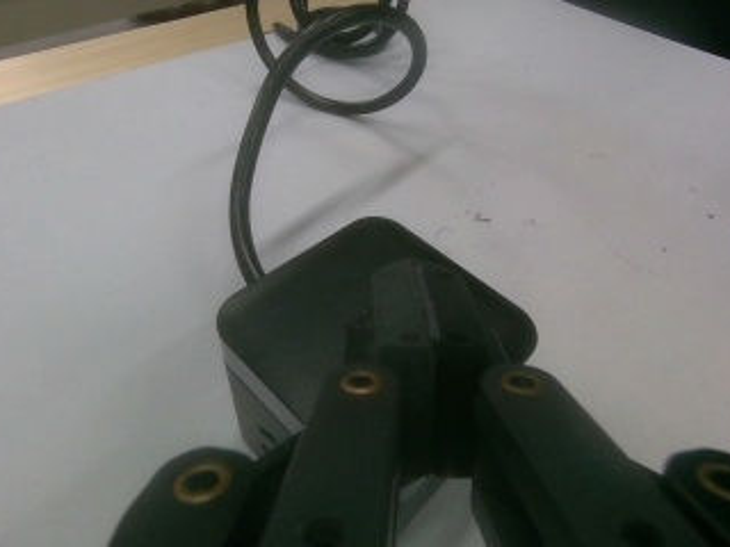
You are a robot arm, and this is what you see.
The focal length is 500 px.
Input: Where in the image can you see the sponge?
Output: not in frame
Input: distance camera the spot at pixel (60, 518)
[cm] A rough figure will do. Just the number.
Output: 13
